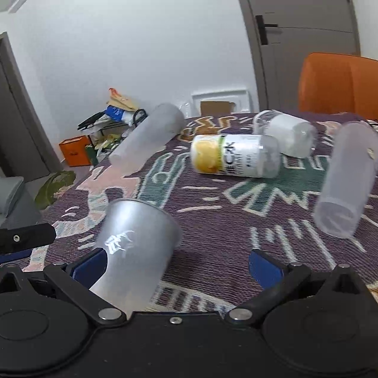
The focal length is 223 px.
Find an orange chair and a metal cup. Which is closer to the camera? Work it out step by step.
Orange chair: at (349, 86), depth ≈ 52.8 cm
Metal cup: at (134, 247), depth ≈ 17.9 cm
Comparison: 17.9 < 52.8
Closer: metal cup
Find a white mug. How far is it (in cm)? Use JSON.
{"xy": [286, 134], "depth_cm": 30.5}
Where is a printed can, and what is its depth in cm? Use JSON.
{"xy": [235, 156], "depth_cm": 29.0}
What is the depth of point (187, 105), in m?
1.637
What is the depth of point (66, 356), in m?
0.036
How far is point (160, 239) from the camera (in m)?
0.192
